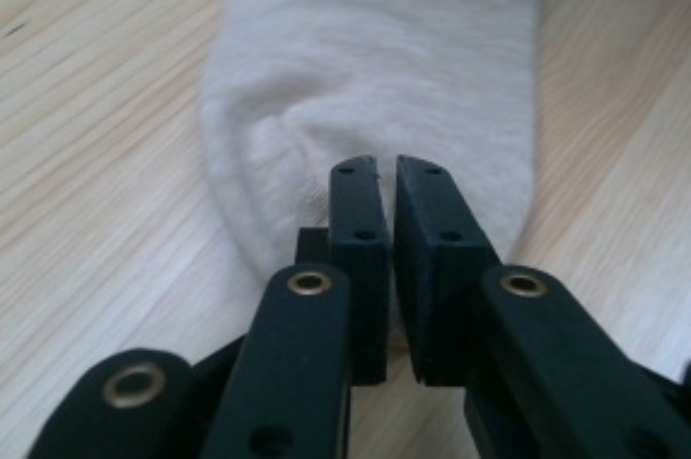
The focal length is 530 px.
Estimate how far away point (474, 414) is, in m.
0.07
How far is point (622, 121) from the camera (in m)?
0.13
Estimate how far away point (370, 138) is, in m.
0.11
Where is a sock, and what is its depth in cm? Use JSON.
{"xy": [373, 56], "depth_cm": 12.4}
